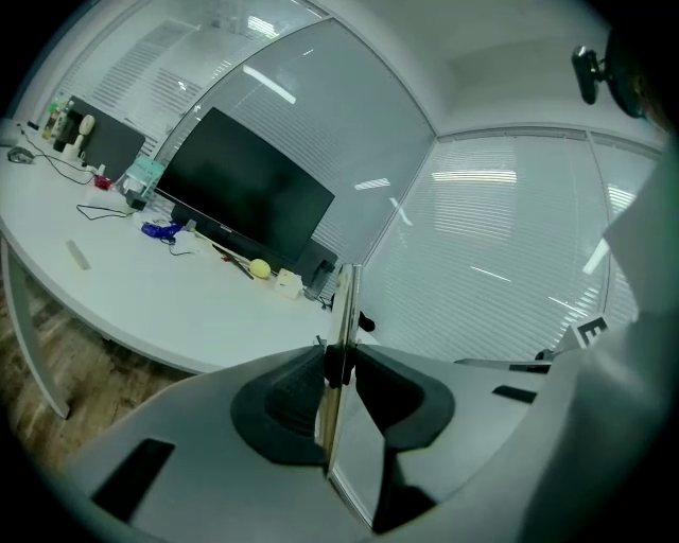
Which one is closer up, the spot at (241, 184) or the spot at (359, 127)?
spot at (241, 184)
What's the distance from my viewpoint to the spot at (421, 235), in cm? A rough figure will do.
85
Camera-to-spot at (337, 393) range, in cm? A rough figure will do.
10
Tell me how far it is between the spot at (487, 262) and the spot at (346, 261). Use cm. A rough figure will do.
74
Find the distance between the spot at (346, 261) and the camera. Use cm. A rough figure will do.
98
